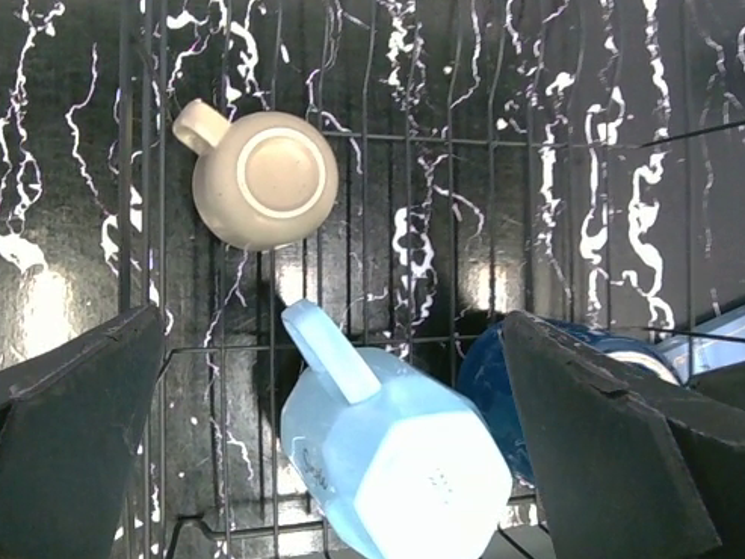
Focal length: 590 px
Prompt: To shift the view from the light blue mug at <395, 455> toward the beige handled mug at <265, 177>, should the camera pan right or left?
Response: left

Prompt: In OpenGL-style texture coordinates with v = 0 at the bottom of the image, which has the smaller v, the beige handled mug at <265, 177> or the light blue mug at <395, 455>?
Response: the light blue mug

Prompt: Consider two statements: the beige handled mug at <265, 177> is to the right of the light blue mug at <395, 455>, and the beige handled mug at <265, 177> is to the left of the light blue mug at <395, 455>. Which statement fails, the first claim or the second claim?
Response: the first claim

